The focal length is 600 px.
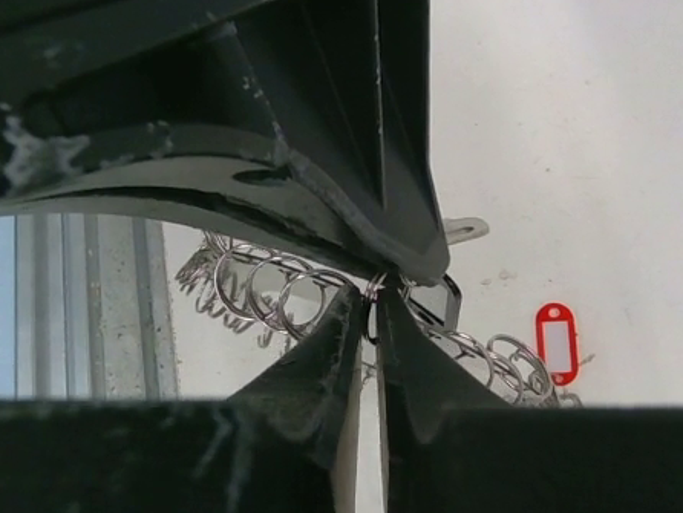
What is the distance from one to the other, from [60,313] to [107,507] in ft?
1.21

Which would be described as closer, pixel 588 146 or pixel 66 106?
pixel 66 106

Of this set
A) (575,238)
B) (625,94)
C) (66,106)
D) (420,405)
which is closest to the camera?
(66,106)

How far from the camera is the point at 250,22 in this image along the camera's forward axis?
91 millimetres

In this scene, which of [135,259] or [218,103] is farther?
[135,259]

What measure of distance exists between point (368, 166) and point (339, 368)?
0.139 feet

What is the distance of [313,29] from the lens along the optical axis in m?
0.11

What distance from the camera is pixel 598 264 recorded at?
36.6 cm

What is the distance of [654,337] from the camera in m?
0.35

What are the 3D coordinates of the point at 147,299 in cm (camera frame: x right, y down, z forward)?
(-11.6, 2.5, 36.8)

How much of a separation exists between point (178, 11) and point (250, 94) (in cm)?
1.5

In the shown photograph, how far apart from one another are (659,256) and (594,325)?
0.07 m

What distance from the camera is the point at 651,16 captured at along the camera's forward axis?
435 mm

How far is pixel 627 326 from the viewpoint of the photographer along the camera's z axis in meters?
0.35

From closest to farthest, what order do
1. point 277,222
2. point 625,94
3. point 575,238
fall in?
1. point 277,222
2. point 575,238
3. point 625,94

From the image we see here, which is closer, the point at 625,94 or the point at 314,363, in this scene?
the point at 314,363

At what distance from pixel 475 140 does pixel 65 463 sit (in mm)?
391

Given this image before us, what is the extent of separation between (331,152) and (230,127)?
3.7 centimetres

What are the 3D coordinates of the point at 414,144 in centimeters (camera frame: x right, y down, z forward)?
(1.7, -2.6, 13.6)

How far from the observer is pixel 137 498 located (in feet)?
0.10

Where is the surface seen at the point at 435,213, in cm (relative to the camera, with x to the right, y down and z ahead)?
(2.3, -1.0, 14.2)

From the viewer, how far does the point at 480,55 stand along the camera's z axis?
1.388ft

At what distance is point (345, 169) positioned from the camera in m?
0.11
